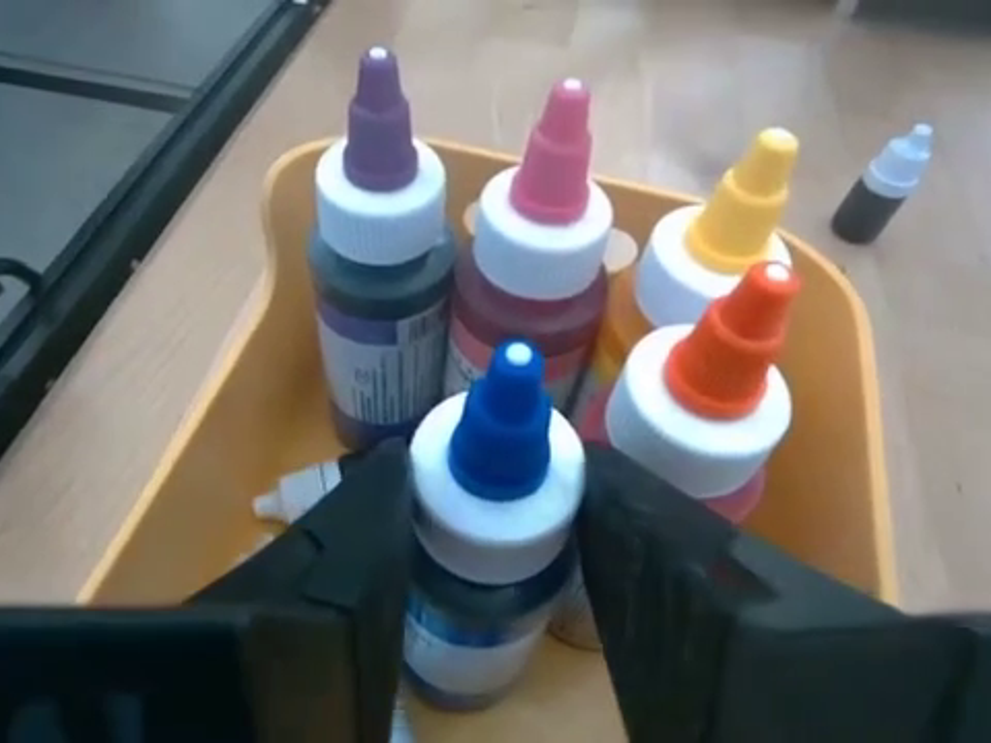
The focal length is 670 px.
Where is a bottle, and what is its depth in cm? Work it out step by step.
Position in the image: (385, 238)
Endpoints: (310, 247), (455, 247)
Span in pixels = 455 − 310 = 145 px
True span ≈ 3.1 cm
Depth = focal length × true span / span in pixels = 670 × 3.1 / 145 = 14.3 cm
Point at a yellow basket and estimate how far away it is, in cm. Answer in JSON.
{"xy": [257, 432], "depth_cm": 17.6}
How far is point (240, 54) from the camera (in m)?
0.33
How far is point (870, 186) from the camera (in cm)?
26.0
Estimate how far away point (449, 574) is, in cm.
10.0
